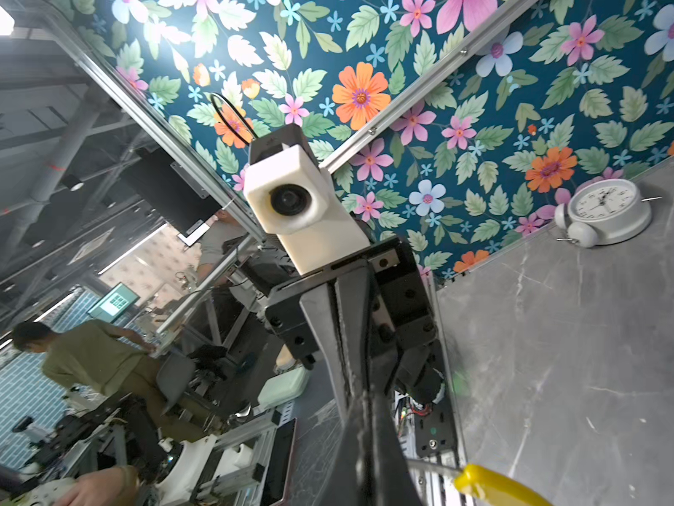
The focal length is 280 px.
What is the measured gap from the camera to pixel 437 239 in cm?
72.2

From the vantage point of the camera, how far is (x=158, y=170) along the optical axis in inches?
31.87

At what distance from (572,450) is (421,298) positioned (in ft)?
1.118

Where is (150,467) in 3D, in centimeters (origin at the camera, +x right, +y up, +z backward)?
(-49.9, -54.4, -85.4)

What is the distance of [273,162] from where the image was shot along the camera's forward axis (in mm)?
145

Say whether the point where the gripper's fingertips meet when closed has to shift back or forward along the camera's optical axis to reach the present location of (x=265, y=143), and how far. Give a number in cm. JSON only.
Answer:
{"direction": "forward", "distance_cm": 6.6}

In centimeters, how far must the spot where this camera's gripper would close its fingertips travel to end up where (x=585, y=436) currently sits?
41.3

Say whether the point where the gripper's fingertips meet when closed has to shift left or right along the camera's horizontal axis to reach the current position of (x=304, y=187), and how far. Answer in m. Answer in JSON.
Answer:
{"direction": "left", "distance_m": 0.025}

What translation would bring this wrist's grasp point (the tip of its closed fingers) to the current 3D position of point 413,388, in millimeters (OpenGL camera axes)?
(122, -166, -379)

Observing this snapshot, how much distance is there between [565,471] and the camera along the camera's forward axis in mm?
322

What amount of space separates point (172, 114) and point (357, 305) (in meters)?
0.719

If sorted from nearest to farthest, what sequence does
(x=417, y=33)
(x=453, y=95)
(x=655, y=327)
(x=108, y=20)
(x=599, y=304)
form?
1. (x=655, y=327)
2. (x=599, y=304)
3. (x=417, y=33)
4. (x=453, y=95)
5. (x=108, y=20)

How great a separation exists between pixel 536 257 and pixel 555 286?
0.087 metres

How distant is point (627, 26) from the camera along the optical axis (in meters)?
0.437

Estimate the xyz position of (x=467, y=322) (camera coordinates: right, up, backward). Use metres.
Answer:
(0.274, -0.136, -0.568)

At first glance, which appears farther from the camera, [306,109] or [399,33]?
[306,109]

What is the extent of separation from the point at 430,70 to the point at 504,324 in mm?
474

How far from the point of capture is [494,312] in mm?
535

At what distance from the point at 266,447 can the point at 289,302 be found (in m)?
0.741

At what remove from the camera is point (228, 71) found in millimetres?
607

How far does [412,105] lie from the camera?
0.552m

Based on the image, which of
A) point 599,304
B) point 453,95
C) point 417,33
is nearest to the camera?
point 599,304

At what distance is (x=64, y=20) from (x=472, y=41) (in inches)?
31.07

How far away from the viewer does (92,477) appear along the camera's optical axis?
0.858 m

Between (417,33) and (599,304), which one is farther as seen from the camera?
(417,33)

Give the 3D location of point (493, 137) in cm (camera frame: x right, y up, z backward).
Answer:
(34.1, 23.5, -57.3)
